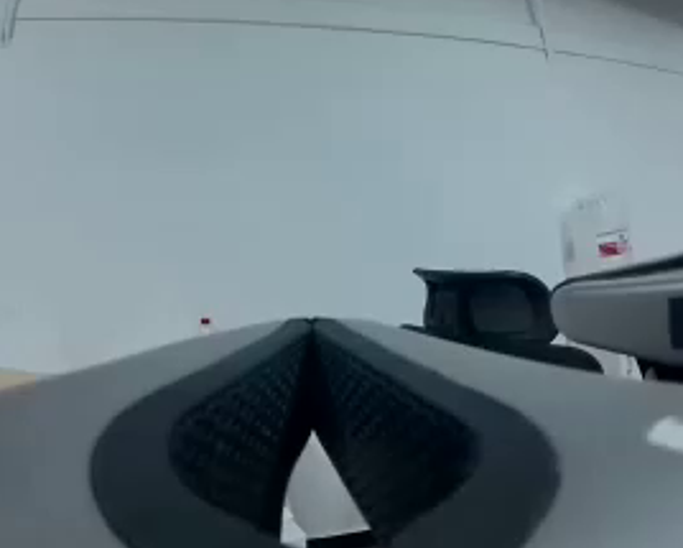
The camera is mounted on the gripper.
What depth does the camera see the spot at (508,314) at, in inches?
Somewhere near 31.6in.
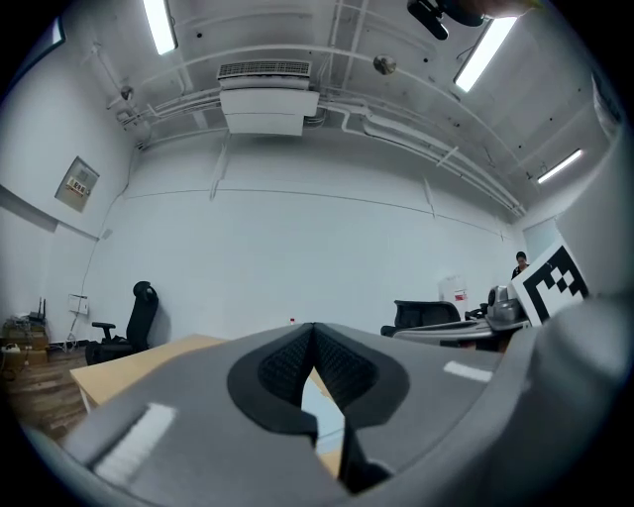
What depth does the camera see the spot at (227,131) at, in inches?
Somewhere near 61.8in.
